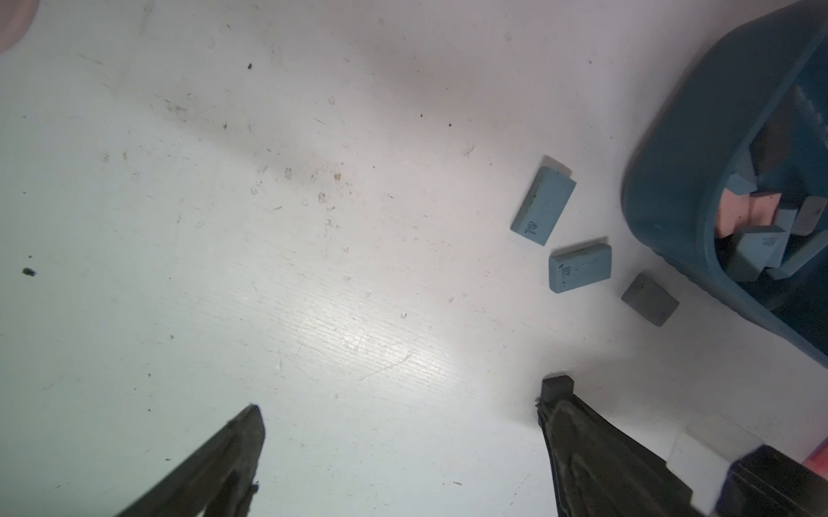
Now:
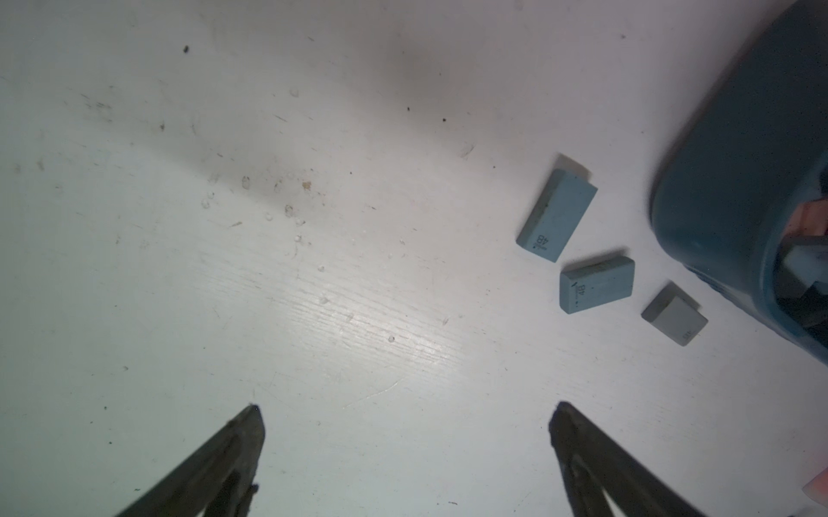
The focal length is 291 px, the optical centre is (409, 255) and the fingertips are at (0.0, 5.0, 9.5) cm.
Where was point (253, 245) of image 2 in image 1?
[290, 227]
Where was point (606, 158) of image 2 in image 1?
[583, 158]
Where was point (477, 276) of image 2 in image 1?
[478, 258]
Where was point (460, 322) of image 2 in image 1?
[463, 300]
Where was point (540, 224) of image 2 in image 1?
[529, 212]
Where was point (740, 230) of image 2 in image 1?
[687, 211]
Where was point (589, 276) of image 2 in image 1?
[573, 259]
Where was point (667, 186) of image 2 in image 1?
[633, 181]
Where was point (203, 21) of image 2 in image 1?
[265, 44]
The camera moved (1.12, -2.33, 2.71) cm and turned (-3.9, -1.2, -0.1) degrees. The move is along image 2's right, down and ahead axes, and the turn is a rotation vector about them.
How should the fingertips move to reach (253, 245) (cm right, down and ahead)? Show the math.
Match in image 1: (290, 227)
Lens distortion: small
With the camera's turn undone = (290, 227) rotated by (3.9, 1.2, 0.1) degrees = (296, 207)
Parallax in x = 296 − 253 = 43 px
Pixels from centre = 296 − 409 = -113 px
Depth = (focal length × move right − pixels from centre × move ahead) / parallax = (291 × 1.12 − (-113) × 2.71) / 43 = (325.92 − (-306.23)) / 43 = 632.15 / 43 = 14.7 cm
Right of the camera = (x − centre x) × depth / focal length = (253 − 409) × 14.7 / 291 = -7.9 cm
Down from the camera = (y − centre y) × depth / focal length = (245 − 255) × 14.7 / 291 = -0.5 cm
From the fingertips = (right, down, depth) − fingertips = (-7.9, -0.5, 14.7) − (0.0, 5.0, 9.5) = (-7.9, -5.5, 5.2) cm
Between the fingers? no
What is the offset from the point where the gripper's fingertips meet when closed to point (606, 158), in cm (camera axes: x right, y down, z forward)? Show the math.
Match in image 1: (583, 158)
Lens distortion: small, but non-square pixels can throw off triangulation
Estimated depth ≈ 16.3 cm
Right of the camera ≈ 11.1 cm
Down from the camera ≈ -5.1 cm
From the fingertips = (right, down, depth) − fingertips = (11.1, -5.1, 16.3) − (0.0, 5.0, 9.5) = (11.1, -10.1, 6.8) cm
Between the fingers? no
